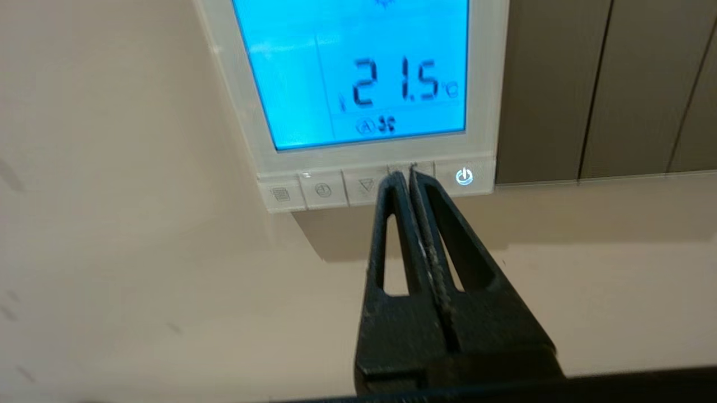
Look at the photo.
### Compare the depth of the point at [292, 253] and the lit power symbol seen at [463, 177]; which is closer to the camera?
lit power symbol seen at [463, 177]

